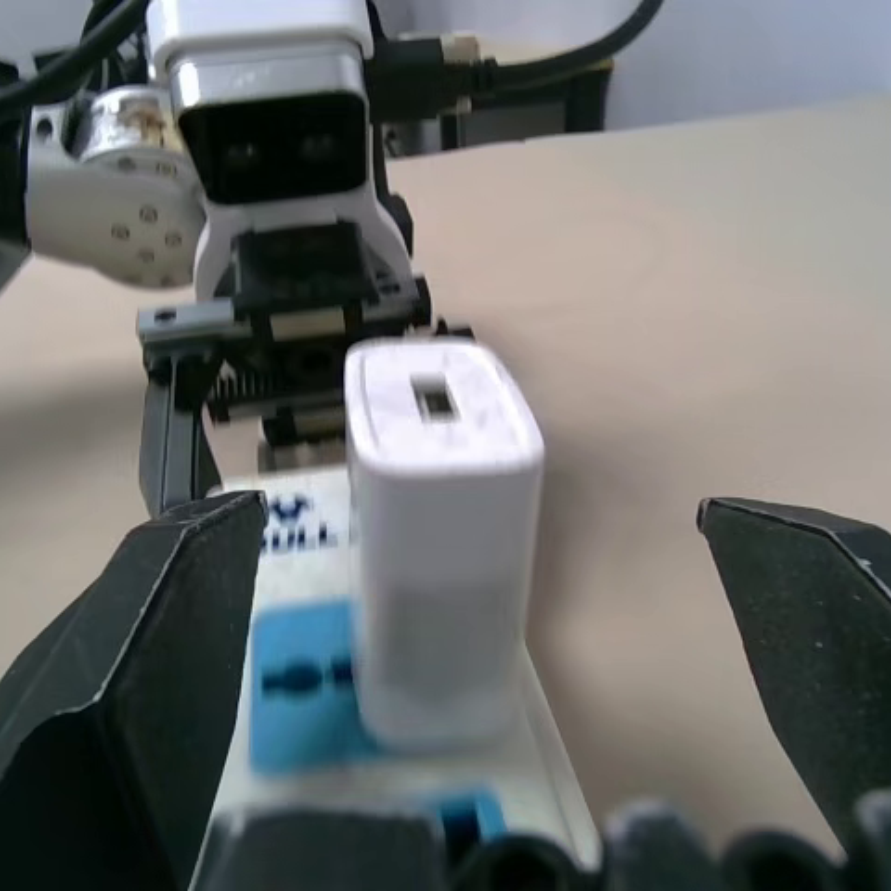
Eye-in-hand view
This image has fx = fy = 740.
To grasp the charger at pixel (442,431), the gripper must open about 2.4 cm.
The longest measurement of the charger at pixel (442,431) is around 6.4 cm.
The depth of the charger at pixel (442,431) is 9.6 cm.
